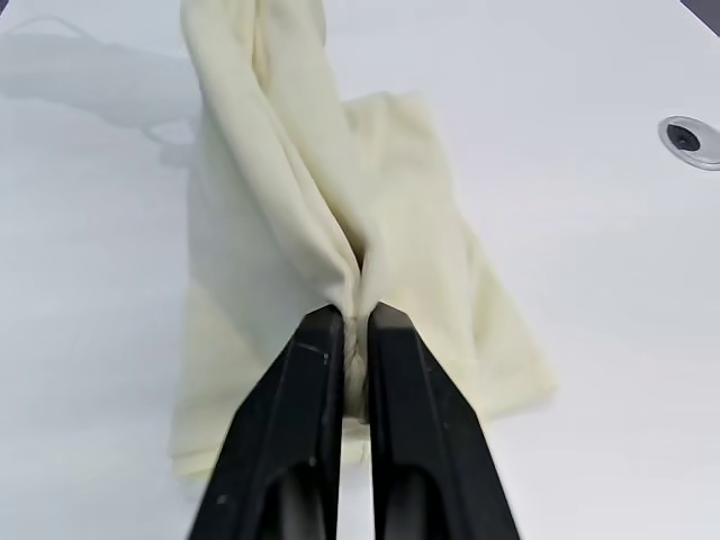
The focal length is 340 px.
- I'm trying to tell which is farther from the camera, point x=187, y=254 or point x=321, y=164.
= point x=187, y=254
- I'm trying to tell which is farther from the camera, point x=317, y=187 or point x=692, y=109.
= point x=692, y=109
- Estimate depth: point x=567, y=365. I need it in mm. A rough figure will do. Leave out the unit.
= 179
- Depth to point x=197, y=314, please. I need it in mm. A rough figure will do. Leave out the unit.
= 174
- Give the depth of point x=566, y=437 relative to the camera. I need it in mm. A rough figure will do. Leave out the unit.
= 163
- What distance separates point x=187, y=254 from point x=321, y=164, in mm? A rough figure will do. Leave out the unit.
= 115
